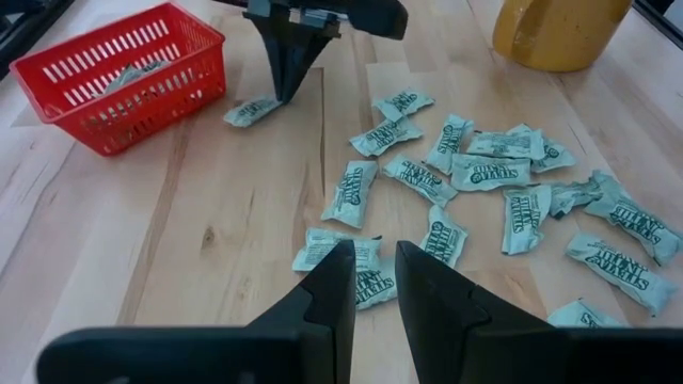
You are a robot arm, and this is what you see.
how far do I still have to push forward to be even with the packet seen at (x=617, y=268)
~85 mm

For the red basket seen at (x=65, y=74), what's the left/right correction for the gripper?
left by 270 mm

Is the packet seen at (x=617, y=268) further left than the gripper is? True or false?
false

